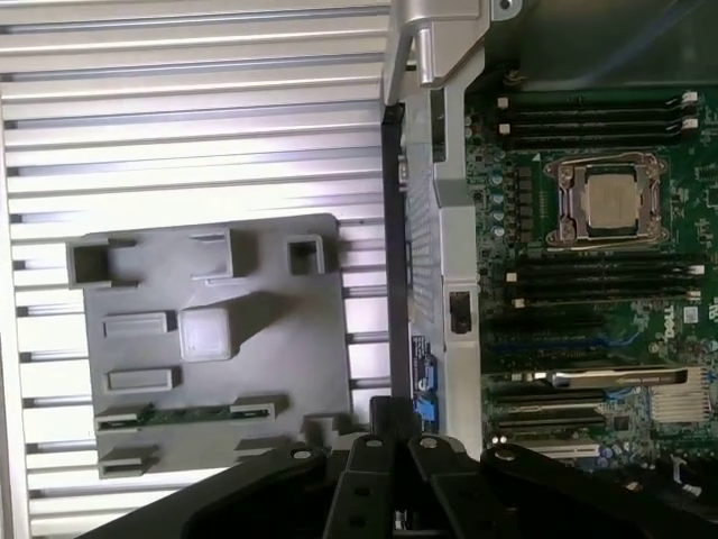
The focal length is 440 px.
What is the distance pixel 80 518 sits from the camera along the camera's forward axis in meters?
0.380

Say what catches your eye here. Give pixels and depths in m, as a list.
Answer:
- grey holder plate [281, 325]: 0.372 m
- processor socket [611, 199]: 0.349 m

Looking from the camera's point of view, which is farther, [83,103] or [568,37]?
[83,103]

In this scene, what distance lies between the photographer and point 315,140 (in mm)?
377

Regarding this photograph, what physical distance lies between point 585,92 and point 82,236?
1.420 ft

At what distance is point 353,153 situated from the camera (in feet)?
1.237

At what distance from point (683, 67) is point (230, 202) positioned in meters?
0.367

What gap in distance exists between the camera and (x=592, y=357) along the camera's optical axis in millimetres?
313

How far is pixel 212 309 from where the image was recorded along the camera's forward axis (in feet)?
0.768

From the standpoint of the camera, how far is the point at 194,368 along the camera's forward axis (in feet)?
1.215

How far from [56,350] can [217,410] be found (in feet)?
0.497

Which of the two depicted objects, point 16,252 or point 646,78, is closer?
point 646,78

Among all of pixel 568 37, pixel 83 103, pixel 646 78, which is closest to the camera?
pixel 568 37

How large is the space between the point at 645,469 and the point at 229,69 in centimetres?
48.1

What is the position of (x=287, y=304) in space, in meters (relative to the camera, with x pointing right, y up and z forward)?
(-0.059, -0.025, 0.372)

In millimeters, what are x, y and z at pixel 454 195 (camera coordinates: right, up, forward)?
(46, 38, 212)

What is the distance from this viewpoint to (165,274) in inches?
14.54

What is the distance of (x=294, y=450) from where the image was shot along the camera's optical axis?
10.3 cm
